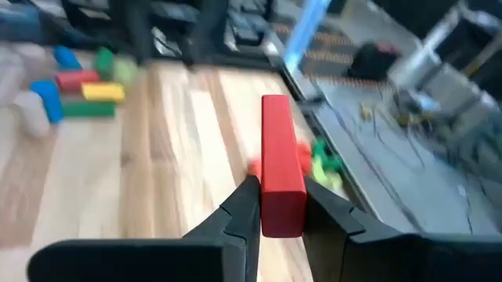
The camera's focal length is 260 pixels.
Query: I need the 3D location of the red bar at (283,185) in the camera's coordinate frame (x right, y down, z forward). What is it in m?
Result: (0.010, 0.015, 0.089)
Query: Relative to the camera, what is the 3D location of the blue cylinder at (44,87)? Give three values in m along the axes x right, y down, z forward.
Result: (-0.297, -0.079, 0.358)
